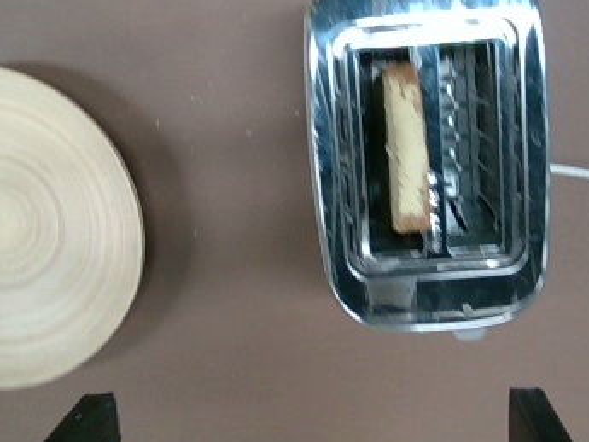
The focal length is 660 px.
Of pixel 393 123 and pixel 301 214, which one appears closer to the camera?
pixel 393 123

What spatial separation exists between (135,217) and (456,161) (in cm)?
29.4

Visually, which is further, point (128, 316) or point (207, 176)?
point (128, 316)

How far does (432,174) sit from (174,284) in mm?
331

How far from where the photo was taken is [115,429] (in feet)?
0.54

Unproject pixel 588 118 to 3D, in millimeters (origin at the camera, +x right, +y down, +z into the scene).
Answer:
(267, -93, 573)

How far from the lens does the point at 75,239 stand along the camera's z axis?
642 millimetres

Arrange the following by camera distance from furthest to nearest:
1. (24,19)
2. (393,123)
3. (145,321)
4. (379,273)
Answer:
(145,321)
(24,19)
(379,273)
(393,123)

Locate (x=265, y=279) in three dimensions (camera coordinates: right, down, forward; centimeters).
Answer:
(-2.7, 5.5, 65.3)

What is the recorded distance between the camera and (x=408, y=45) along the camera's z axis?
406 mm

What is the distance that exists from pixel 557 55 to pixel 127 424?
0.56m

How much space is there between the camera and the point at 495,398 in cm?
65.5

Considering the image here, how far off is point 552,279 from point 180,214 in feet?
1.19

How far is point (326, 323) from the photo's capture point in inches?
25.84

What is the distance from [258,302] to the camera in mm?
661

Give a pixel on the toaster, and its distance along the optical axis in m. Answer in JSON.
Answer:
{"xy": [429, 164], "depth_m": 0.425}

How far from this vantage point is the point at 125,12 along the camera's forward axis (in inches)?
23.67

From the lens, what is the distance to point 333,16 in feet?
1.33
